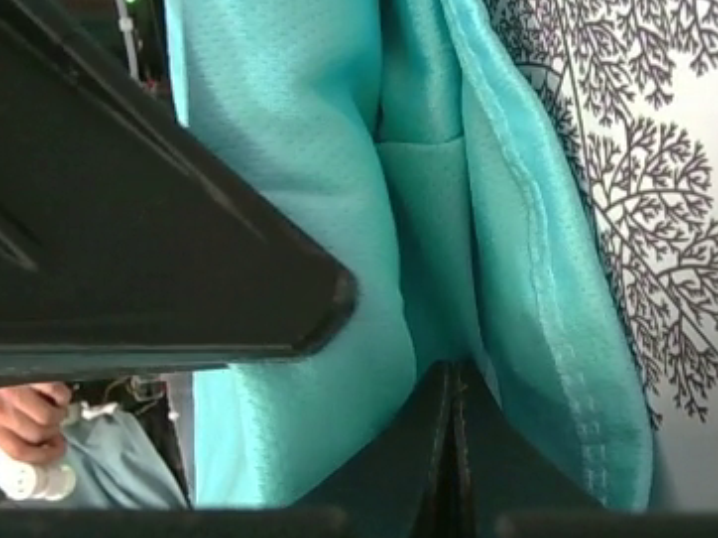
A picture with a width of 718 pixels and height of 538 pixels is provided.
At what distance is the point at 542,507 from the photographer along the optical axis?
0.256 feet

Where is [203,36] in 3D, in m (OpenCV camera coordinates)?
(-0.022, -0.033, 0.115)

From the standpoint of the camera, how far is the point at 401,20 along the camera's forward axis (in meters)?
0.130

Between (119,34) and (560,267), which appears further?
(119,34)

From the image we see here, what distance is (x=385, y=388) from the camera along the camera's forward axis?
0.115 m

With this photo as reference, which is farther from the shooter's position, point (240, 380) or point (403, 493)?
point (240, 380)

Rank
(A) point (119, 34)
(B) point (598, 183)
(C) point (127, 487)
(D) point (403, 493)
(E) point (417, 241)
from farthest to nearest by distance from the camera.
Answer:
(C) point (127, 487)
(A) point (119, 34)
(E) point (417, 241)
(B) point (598, 183)
(D) point (403, 493)

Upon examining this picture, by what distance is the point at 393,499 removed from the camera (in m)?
0.082

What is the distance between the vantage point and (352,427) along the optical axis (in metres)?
0.111

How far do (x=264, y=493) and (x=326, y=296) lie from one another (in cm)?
2.9

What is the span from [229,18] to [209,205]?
2.9 centimetres

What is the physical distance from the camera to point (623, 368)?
0.341 ft

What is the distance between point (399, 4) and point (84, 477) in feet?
3.498

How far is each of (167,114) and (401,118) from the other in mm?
44

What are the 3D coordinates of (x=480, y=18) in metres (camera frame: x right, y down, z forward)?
(0.019, -0.038, 0.117)

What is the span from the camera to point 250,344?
97 mm

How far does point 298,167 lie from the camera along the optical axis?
11.3cm

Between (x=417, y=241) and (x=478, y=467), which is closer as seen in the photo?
(x=478, y=467)

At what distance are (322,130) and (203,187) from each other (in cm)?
2.1

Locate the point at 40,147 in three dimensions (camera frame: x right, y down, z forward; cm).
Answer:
(-3.9, -1.5, 10.3)

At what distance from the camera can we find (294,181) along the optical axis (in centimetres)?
11.3

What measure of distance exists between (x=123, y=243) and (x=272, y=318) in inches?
0.80

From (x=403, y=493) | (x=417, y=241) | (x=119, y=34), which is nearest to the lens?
(x=403, y=493)
